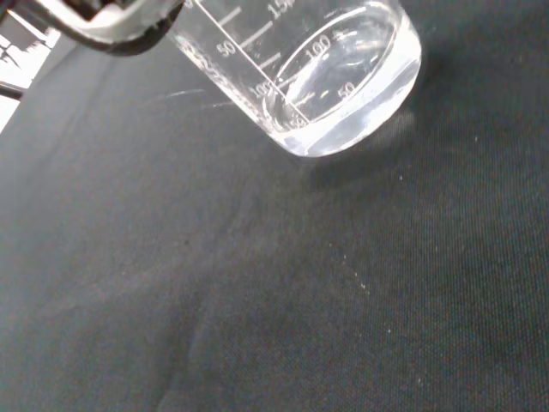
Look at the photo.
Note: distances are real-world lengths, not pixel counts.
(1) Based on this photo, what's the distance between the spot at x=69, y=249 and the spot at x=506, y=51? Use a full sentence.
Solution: A straight line from the spot at x=69, y=249 to the spot at x=506, y=51 would be 24.2 centimeters long.
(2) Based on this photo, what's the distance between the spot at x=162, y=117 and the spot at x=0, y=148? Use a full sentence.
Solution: A straight line from the spot at x=162, y=117 to the spot at x=0, y=148 would be 35.0 centimeters long.
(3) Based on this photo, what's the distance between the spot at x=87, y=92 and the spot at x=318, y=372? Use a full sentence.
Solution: A straight line from the spot at x=87, y=92 to the spot at x=318, y=372 would be 39.9 centimeters long.
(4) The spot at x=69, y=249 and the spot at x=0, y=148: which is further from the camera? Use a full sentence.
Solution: Between the spot at x=69, y=249 and the spot at x=0, y=148, the greater distance from the camera belongs to the spot at x=0, y=148.
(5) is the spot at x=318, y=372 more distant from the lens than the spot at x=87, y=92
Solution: no
